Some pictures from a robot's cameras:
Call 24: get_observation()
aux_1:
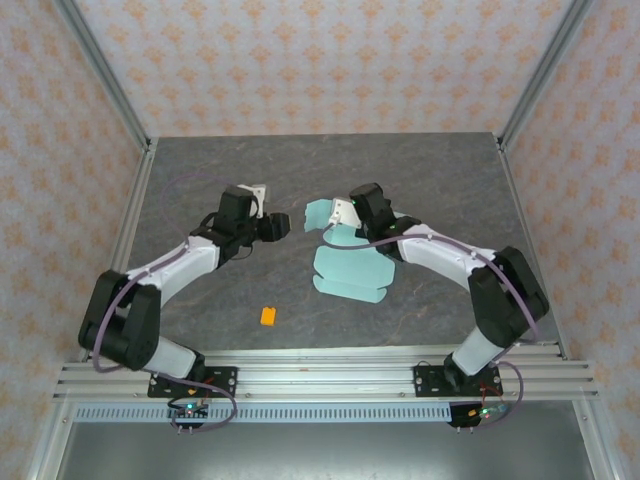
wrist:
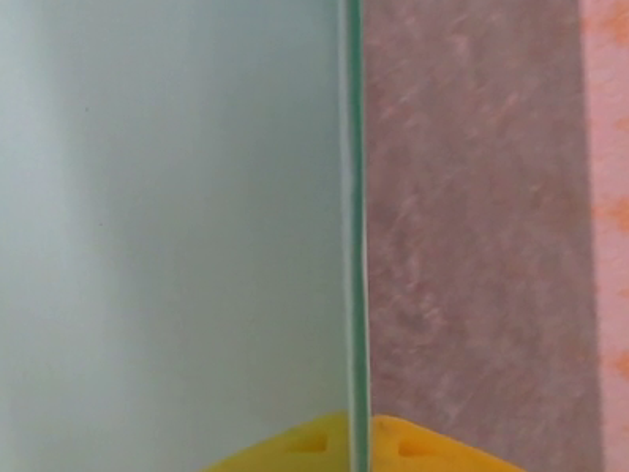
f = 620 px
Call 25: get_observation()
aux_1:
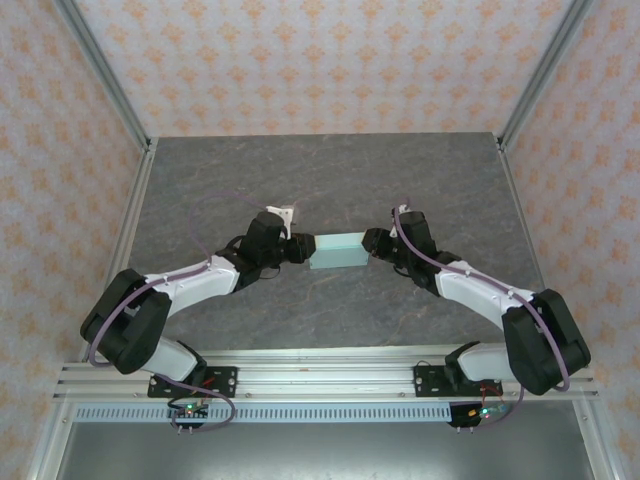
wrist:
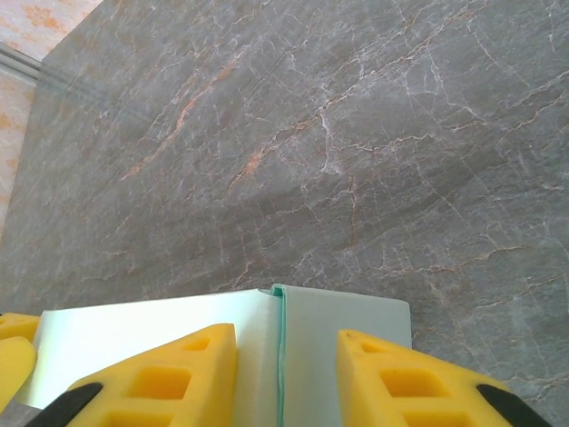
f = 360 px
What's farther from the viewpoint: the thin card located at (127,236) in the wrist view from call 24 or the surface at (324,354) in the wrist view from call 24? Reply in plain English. That would be the surface at (324,354) in the wrist view from call 24.
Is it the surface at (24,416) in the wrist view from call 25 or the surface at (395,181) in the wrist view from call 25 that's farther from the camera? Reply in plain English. The more distant is the surface at (24,416) in the wrist view from call 25.
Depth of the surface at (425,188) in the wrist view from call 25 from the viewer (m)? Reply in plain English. Roughly 0.165 m.
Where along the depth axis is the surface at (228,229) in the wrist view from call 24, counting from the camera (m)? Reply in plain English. About 0.203 m from the camera.
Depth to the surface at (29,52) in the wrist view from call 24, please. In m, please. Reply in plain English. That's 0.159 m.
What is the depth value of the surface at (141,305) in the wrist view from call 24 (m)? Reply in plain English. Its depth is about 0.187 m.
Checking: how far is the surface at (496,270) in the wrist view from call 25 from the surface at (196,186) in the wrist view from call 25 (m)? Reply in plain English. It's about 0.201 m.
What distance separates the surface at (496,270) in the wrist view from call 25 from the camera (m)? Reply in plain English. Looks like 0.142 m.
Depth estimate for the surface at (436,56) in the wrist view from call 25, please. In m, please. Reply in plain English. Somewhere near 0.174 m.
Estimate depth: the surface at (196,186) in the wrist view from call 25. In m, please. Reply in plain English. Estimated at 0.266 m.
